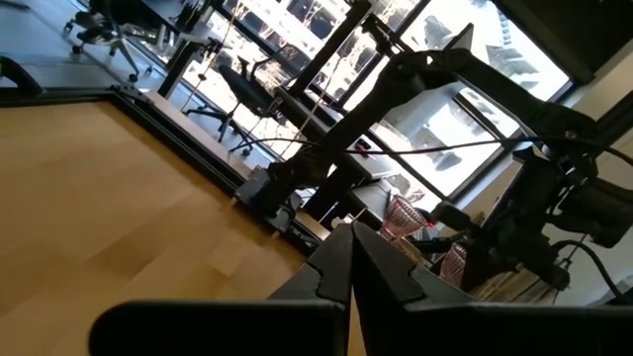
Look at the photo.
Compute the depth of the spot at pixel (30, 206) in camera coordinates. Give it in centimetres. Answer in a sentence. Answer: From the viewpoint of this photo, the spot at pixel (30, 206) is 35.1 centimetres away.
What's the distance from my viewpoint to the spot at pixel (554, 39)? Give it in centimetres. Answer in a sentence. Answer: The spot at pixel (554, 39) sits 286.5 centimetres from the camera.
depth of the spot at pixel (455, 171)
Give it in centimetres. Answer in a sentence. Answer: Along the camera's viewing axis, the spot at pixel (455, 171) is 348.2 centimetres out.
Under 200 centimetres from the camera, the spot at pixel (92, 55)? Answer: no
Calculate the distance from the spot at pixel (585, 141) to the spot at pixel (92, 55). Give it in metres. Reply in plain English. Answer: Straight-line distance, the spot at pixel (585, 141) to the spot at pixel (92, 55): 3.189 metres.
